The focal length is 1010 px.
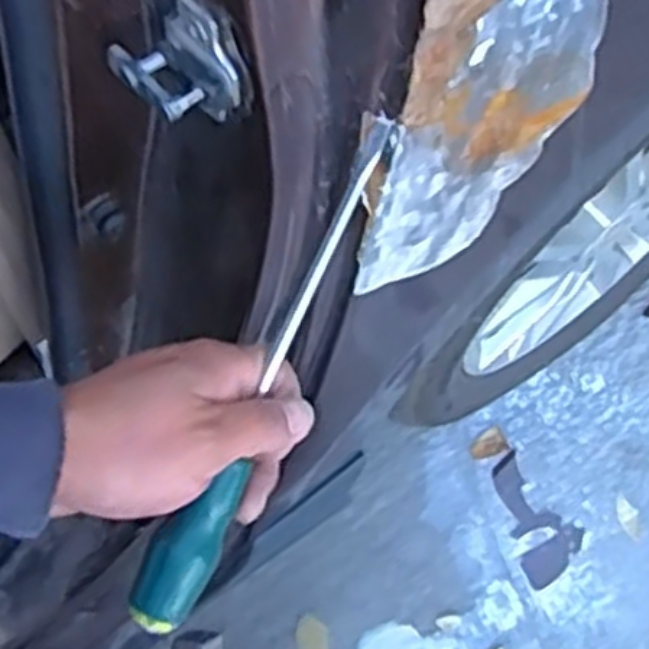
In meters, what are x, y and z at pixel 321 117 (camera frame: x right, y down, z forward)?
(0.000, -0.099, 0.481)

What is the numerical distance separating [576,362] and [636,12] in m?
0.644

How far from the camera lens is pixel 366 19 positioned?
43.0 centimetres

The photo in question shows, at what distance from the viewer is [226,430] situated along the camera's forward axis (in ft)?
1.447

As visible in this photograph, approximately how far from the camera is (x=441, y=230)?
0.570 m

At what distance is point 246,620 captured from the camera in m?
1.333

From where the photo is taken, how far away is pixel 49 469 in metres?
0.416

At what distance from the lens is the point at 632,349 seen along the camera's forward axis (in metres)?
1.329

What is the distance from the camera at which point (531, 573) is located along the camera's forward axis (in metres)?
1.280

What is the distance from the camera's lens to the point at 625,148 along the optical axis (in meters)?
0.843

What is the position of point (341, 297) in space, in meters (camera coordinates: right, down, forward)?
(0.012, -0.017, 0.595)

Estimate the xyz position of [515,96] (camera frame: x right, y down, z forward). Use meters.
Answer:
(0.098, -0.117, 0.502)

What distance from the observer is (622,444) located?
51.05 inches
